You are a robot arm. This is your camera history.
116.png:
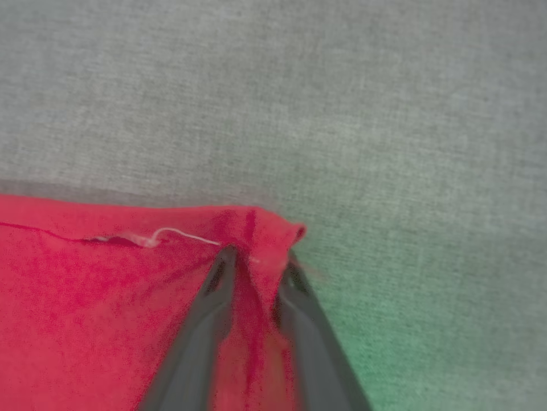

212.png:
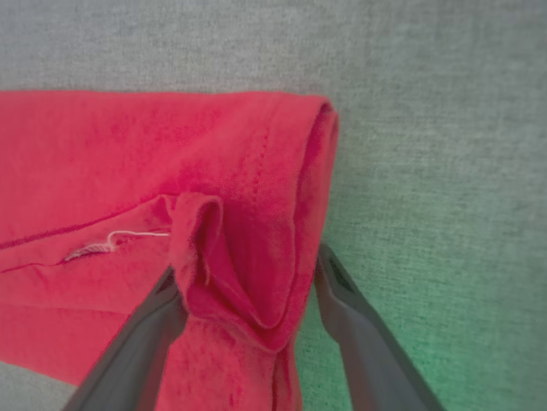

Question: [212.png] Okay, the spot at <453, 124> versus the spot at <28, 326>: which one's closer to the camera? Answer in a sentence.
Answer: That would be the spot at <453, 124>.

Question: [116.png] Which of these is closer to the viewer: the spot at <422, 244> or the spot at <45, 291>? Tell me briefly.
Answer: The spot at <45, 291>, I think.

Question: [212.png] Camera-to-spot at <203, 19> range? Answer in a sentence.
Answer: That's 101 mm.

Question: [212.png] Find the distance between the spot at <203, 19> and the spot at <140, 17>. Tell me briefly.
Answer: Estimated: 28 mm.

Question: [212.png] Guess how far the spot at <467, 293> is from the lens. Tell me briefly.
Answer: Maybe 88 mm.

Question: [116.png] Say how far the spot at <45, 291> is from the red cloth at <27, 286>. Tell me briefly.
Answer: Best guess: 7 mm.

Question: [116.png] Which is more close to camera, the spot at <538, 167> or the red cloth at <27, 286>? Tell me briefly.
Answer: Closer: the red cloth at <27, 286>

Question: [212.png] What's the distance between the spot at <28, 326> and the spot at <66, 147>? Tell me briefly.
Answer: 87 mm or so.

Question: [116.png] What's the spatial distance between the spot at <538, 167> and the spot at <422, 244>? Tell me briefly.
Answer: About 59 mm.

